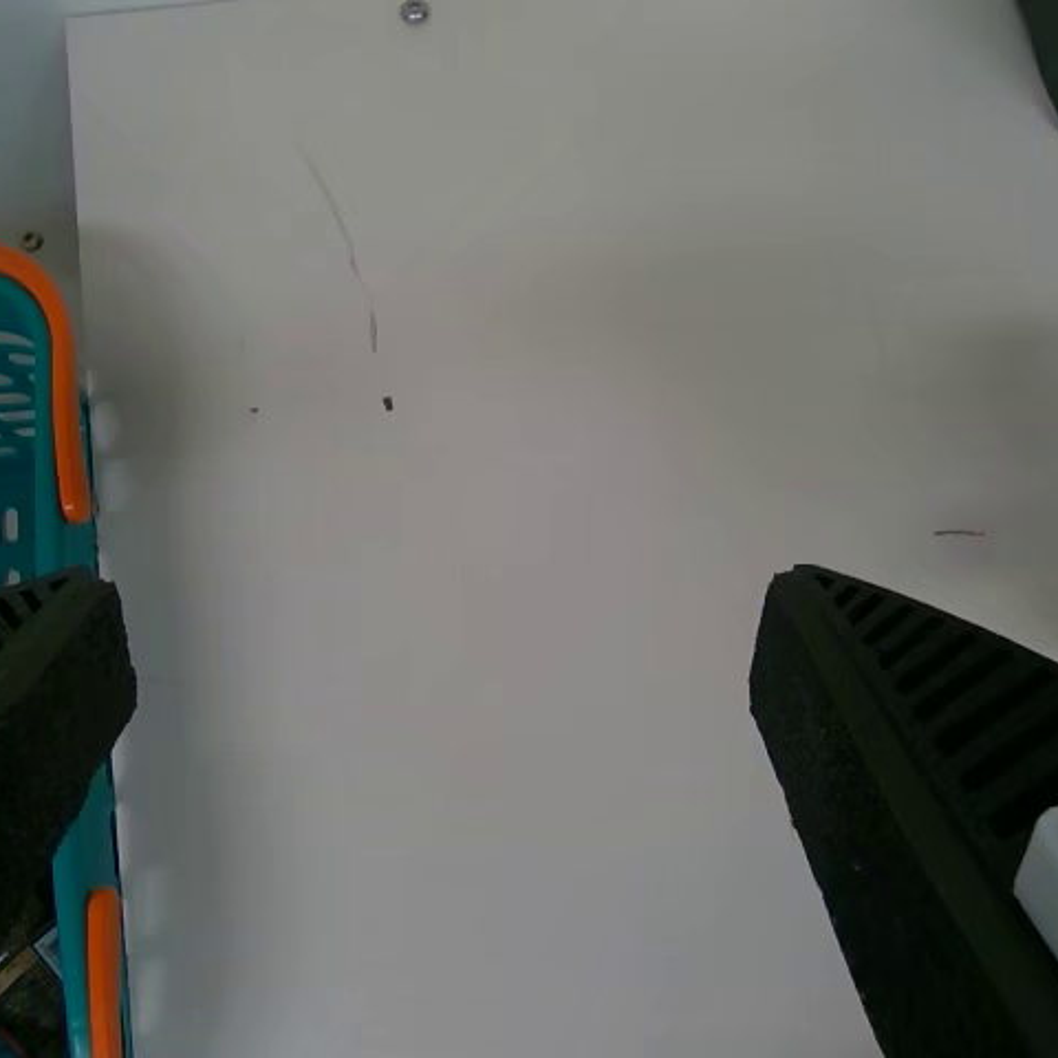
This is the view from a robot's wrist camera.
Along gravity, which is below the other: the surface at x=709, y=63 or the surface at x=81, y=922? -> the surface at x=709, y=63
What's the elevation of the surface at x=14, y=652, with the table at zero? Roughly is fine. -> ~26 cm
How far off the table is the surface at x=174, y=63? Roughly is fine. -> ~0 cm
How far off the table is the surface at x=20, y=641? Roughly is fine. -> ~26 cm
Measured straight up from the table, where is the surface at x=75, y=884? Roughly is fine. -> ~6 cm
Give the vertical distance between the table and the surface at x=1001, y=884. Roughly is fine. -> ~29 cm
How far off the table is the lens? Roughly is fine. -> ~36 cm
